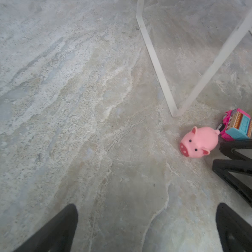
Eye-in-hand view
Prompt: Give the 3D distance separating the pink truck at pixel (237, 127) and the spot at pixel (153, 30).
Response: Approx. 218mm.

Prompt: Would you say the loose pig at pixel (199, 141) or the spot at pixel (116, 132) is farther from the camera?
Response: The spot at pixel (116, 132).

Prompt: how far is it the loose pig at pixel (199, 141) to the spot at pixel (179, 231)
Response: Approx. 90mm.

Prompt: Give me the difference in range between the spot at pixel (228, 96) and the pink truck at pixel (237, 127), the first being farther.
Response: Approx. 64mm.

